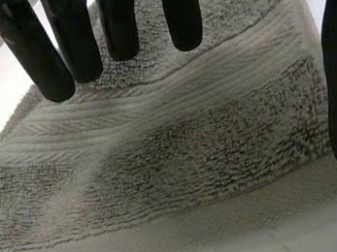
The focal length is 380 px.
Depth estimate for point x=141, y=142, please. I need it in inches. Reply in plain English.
Along the camera's viewing axis, point x=141, y=142 is 6.8 in out.

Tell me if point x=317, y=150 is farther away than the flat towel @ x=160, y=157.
No

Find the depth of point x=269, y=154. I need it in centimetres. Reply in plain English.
From where the picture was taken, point x=269, y=154 is about 13.7 cm away.

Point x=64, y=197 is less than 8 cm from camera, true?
No

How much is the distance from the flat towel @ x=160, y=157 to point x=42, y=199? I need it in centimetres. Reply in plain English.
The 3D distance between the flat towel @ x=160, y=157 and point x=42, y=199 comes to 6.7 cm.

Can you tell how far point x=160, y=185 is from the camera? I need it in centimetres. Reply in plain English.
Point x=160, y=185 is at a depth of 15.7 cm.

